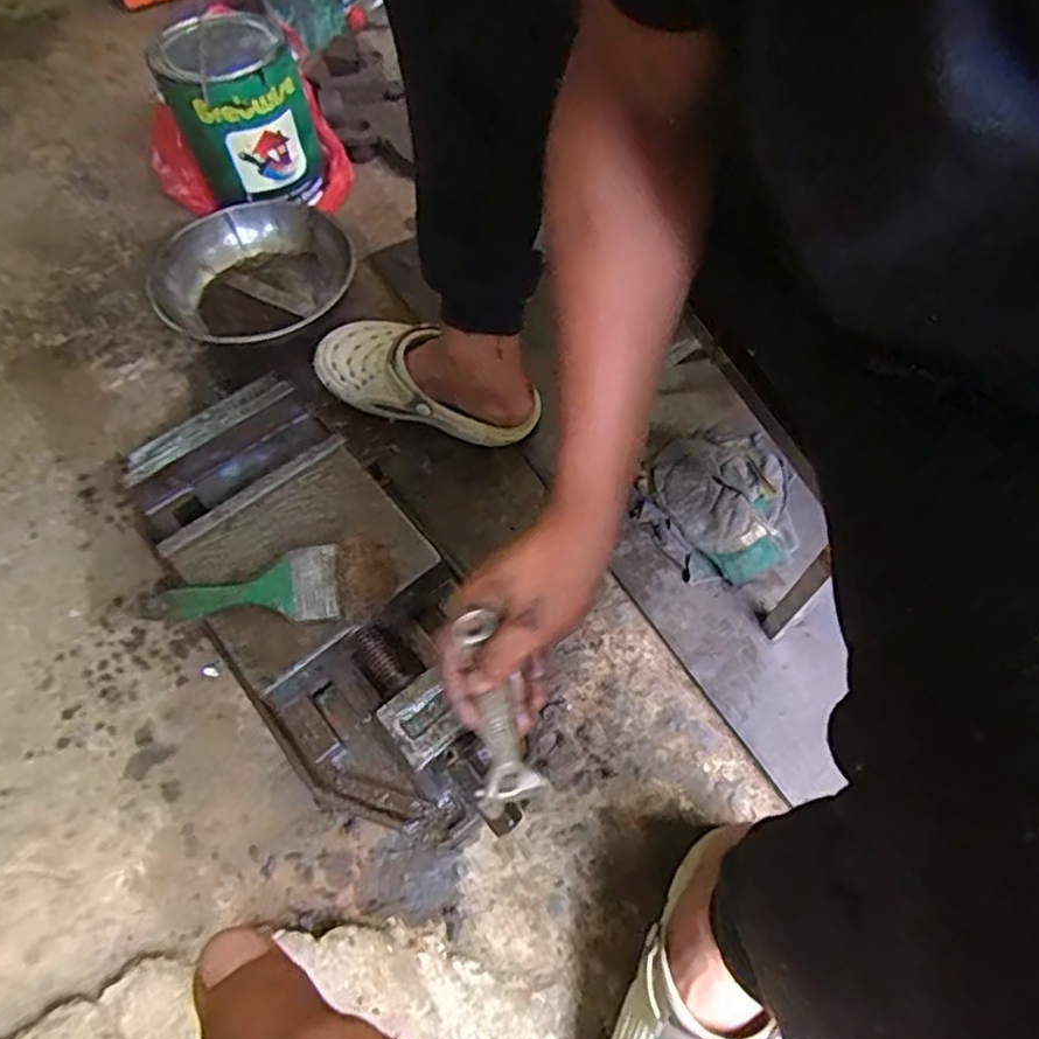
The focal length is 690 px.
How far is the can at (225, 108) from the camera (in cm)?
91.3
